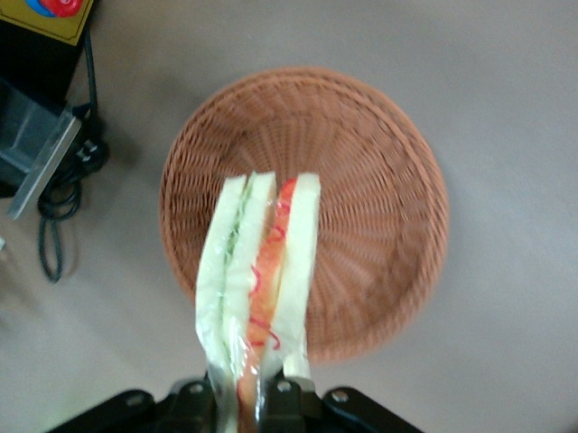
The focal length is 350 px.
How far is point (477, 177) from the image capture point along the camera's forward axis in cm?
33.4

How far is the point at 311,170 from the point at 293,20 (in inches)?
6.08

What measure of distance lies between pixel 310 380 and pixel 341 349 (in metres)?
0.244

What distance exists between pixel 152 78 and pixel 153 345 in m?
0.353

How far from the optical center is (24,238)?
52.1 centimetres

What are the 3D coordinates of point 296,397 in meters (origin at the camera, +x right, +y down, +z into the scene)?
(0.002, 0.054, 0.108)

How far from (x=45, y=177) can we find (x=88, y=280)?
0.174 meters

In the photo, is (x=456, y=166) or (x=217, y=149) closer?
(x=456, y=166)

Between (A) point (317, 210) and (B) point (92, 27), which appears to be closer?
(A) point (317, 210)

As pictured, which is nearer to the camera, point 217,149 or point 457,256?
point 457,256

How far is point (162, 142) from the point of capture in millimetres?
426

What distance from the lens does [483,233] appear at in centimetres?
34.1

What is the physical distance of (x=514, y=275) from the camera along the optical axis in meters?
0.340

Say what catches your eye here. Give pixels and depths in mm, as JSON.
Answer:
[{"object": "round reddish-brown wicker basket", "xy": [361, 180], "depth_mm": 350}, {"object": "sandwich", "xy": [263, 280], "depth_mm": 132}]

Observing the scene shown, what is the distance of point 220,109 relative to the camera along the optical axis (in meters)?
0.345

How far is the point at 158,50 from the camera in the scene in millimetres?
406

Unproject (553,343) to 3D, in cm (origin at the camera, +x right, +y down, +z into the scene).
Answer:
(25.6, 12.0, 34.1)

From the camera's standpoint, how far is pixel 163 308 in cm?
47.0
